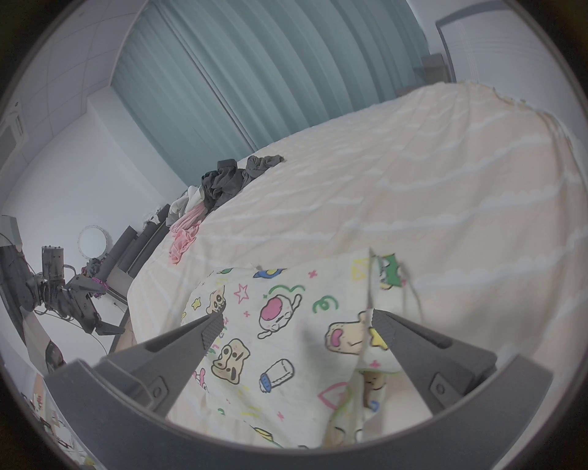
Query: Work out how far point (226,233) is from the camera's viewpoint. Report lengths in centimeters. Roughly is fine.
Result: 42 centimeters
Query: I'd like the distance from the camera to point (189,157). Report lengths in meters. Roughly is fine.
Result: 1.84 meters
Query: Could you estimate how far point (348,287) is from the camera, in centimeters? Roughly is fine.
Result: 12 centimeters
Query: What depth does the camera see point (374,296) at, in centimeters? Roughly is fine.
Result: 11 centimeters
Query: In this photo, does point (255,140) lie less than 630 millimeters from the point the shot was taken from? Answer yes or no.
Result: No
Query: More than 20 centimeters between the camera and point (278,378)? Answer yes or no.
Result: No
